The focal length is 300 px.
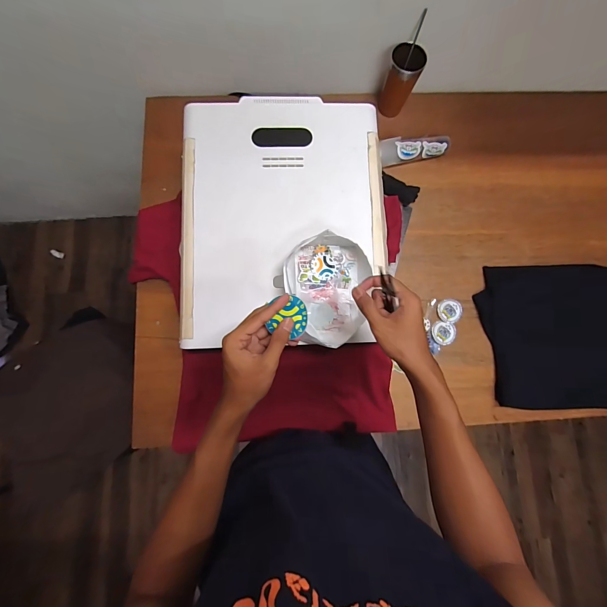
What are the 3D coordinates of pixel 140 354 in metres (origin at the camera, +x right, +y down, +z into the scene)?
(-0.377, 0.119, 0.697)

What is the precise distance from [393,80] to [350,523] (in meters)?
0.90

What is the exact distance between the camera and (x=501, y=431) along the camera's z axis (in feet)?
4.86

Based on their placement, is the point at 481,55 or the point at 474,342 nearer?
the point at 474,342

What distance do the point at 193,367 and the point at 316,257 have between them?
36.0 cm

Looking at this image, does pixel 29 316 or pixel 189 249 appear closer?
pixel 189 249

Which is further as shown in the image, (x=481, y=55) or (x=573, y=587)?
(x=573, y=587)

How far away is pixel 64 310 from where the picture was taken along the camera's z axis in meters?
1.51

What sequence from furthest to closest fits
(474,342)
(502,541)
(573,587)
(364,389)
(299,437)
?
(573,587), (474,342), (364,389), (299,437), (502,541)

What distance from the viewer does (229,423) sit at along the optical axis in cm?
36.5

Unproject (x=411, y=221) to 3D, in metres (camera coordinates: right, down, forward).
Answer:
(0.286, -0.219, 0.798)

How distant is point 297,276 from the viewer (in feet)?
1.84

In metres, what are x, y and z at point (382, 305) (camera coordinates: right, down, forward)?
(0.110, 0.002, 0.423)

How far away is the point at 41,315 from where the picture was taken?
1.48 m

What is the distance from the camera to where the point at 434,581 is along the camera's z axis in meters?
0.27

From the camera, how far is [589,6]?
3.298 ft

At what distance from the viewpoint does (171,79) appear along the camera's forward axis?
2.851 ft

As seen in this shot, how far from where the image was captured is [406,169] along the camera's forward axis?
81.4 cm

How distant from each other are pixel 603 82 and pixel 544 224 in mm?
857

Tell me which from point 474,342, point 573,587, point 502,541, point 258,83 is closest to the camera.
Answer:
point 502,541

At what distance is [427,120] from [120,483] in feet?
6.12

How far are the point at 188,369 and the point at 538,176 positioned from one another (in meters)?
1.03

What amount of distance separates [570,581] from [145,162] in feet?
8.00
